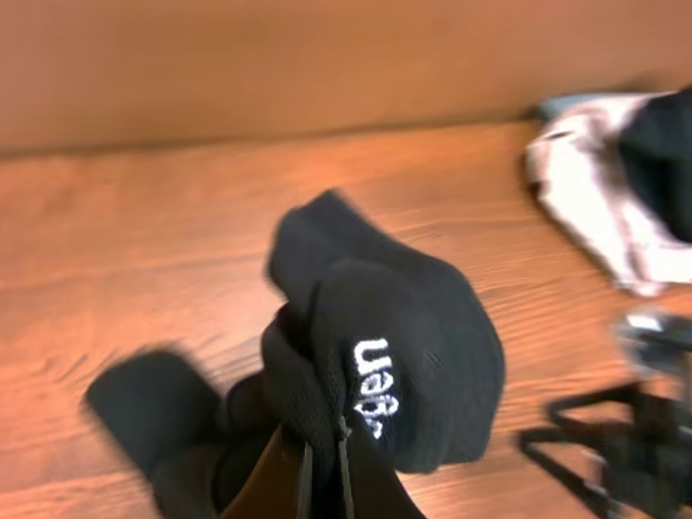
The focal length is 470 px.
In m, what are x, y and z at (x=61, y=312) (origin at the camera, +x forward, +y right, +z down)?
(0.500, -0.312, 0.059)

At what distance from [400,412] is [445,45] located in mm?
527

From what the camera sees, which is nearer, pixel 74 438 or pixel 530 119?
pixel 74 438

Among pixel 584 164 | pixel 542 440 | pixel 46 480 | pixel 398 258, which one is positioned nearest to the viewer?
pixel 398 258

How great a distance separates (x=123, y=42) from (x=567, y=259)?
0.595 metres

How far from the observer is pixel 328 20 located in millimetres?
462

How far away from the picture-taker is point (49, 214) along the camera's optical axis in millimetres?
537

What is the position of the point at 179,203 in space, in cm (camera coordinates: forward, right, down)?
(57.5, -20.6, -7.0)

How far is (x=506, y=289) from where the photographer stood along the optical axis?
24.34 inches

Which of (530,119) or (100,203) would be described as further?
(530,119)

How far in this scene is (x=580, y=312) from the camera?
62.6cm

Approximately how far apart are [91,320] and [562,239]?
2.010ft

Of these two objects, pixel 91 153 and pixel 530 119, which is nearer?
pixel 91 153

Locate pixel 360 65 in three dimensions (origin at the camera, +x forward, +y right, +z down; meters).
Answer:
(0.539, 0.016, -0.222)

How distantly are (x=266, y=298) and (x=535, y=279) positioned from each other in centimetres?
35.5

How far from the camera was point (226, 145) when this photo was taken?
2.029ft

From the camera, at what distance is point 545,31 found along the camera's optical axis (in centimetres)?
55.5

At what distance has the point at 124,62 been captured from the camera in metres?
0.454

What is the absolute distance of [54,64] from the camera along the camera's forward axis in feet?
1.436

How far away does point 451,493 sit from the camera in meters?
0.510

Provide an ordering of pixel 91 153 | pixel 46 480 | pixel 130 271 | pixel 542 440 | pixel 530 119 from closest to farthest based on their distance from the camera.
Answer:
1. pixel 542 440
2. pixel 46 480
3. pixel 130 271
4. pixel 91 153
5. pixel 530 119

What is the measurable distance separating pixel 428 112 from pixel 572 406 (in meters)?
0.438

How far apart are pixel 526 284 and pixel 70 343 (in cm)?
55.5
